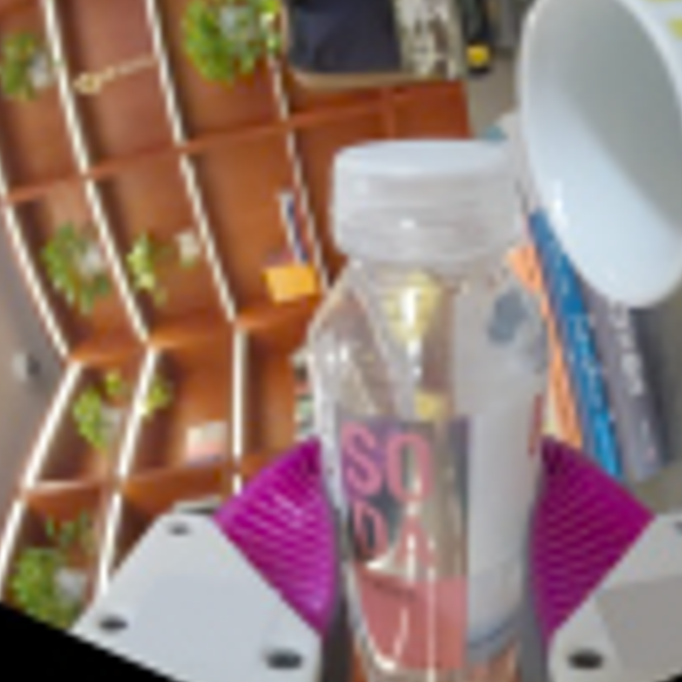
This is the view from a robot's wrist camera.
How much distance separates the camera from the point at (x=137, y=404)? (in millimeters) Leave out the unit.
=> 2201
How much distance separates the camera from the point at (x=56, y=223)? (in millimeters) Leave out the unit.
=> 2329
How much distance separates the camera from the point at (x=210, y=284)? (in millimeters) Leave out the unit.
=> 2562
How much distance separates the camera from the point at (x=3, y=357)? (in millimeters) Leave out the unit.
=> 2365
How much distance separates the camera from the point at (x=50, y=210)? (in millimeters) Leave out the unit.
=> 2295
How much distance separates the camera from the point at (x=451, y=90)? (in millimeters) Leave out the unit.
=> 2161
